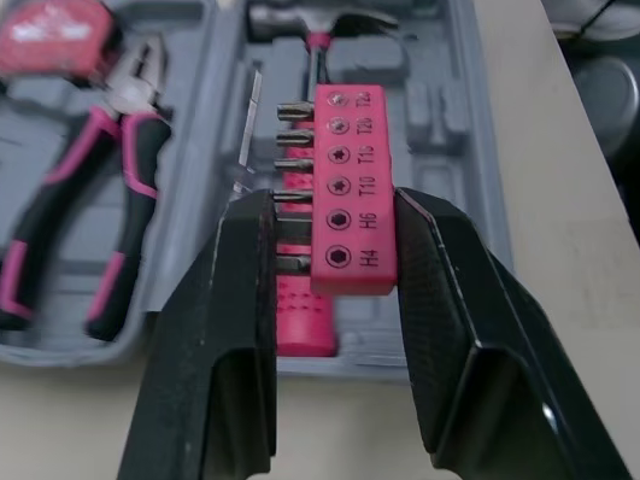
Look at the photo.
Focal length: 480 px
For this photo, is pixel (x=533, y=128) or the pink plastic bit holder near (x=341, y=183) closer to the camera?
The pink plastic bit holder near (x=341, y=183).
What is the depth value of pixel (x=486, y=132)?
Roughly 0.191 m.
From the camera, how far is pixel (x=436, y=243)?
Roughly 0.070 m.
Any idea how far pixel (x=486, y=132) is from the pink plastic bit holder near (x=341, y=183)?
Roughly 0.119 m.
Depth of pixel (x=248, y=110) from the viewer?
Roughly 0.213 m.
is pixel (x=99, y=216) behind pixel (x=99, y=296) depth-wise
Yep.
